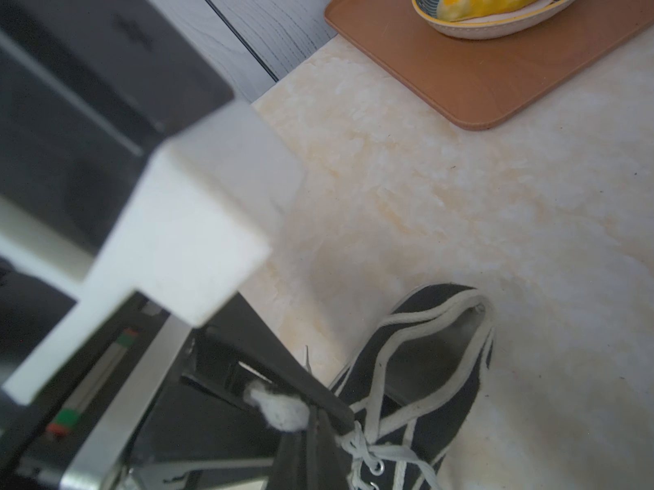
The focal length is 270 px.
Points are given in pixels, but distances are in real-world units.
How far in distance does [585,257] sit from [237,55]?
19.94 inches

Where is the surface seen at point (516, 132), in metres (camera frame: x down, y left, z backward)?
(-0.103, -0.186, -0.293)

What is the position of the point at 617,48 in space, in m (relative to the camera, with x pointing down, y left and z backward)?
(-0.178, -0.280, -0.300)

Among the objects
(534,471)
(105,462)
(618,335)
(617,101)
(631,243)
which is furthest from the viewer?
(617,101)

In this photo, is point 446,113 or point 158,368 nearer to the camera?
point 158,368

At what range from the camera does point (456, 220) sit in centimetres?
27.1

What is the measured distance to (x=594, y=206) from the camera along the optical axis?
24.5 centimetres

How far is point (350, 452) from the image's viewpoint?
5.59 inches

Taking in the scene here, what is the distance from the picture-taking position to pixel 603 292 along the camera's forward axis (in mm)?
217

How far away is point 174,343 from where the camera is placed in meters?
0.078

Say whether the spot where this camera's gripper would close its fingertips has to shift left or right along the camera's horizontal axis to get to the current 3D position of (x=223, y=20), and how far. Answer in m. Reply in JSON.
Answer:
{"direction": "left", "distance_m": 0.150}

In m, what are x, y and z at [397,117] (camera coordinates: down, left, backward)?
(-0.142, -0.083, -0.346)

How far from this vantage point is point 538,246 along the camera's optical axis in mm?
243

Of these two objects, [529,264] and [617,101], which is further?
[617,101]

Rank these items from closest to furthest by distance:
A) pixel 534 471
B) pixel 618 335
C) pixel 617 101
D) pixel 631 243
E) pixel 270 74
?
pixel 534 471
pixel 618 335
pixel 631 243
pixel 617 101
pixel 270 74

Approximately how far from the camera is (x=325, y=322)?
26.3cm

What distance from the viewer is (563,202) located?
0.253 m

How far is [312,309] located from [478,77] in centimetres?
29.8

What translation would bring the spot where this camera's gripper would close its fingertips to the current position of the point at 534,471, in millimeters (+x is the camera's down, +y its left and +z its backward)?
(84, -142, -91)

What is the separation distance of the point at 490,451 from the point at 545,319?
100mm

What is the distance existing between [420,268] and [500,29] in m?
0.264

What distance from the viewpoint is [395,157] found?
0.322 m

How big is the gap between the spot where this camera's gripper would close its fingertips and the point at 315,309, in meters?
0.180

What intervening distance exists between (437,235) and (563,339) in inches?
4.56

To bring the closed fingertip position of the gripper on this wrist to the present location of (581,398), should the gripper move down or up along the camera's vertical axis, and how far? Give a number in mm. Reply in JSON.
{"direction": "down", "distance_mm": 42}

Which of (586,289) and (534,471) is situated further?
(586,289)
